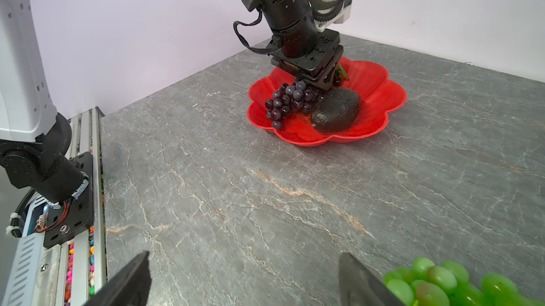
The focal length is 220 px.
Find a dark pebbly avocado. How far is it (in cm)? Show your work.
Pixel: (333, 117)
Edges: (322, 133), (352, 90)
Size in pixels = √((352 - 322)² + (133 - 90)²) = 52 px
Physical size ≈ 7.8 cm
Distance from the camera = focal length · physical size / size in pixels = 220 · 7.8 / 52 = 33.0 cm
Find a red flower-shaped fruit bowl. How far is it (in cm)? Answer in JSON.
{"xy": [383, 94], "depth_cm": 35.9}
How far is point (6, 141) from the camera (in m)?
0.29
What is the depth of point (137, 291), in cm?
8.4
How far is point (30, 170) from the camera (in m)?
0.32
